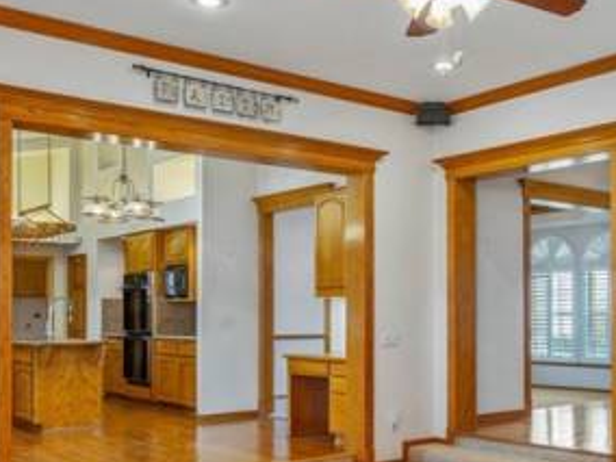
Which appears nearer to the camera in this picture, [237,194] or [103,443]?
[103,443]

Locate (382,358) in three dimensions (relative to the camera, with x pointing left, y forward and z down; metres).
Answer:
(-0.65, 6.69, 1.09)

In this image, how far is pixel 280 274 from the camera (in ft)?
31.7

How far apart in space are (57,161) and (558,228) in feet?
25.8

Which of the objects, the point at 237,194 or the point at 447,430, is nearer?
the point at 447,430

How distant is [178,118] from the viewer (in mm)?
5829

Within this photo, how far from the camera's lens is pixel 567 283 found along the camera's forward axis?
1245 centimetres

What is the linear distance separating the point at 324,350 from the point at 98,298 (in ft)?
14.5

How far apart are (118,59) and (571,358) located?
8942 millimetres

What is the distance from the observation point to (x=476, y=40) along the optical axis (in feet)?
17.8

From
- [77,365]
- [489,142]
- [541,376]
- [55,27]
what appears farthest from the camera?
[541,376]

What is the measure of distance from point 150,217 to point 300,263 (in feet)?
6.46

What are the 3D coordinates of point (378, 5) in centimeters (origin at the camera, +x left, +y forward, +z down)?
(-44, 486, -131)

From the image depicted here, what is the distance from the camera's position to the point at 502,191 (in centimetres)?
801

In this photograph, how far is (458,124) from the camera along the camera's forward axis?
6996 mm

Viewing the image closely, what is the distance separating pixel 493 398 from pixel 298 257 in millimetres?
3101

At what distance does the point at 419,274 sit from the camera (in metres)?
7.00

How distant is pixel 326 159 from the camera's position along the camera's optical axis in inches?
258

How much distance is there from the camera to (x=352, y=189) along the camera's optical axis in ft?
22.5

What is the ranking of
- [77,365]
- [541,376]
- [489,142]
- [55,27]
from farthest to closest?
[541,376] > [77,365] > [489,142] > [55,27]

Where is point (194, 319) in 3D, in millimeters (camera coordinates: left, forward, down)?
(1361, 10154, 1134)

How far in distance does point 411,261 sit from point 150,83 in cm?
261
